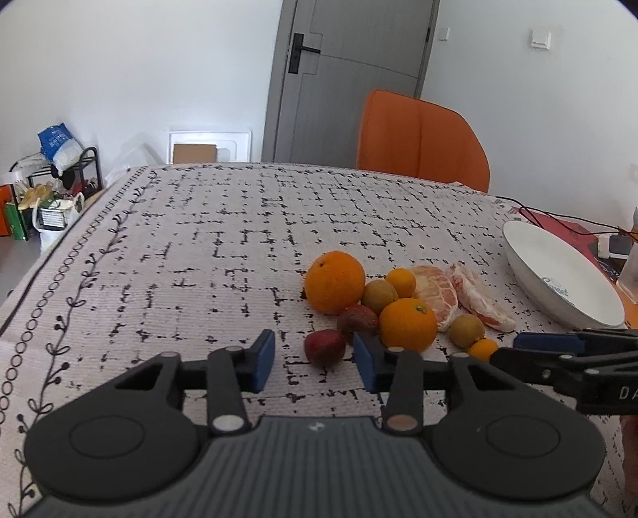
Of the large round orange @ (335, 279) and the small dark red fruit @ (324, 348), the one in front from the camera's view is the small dark red fruit.
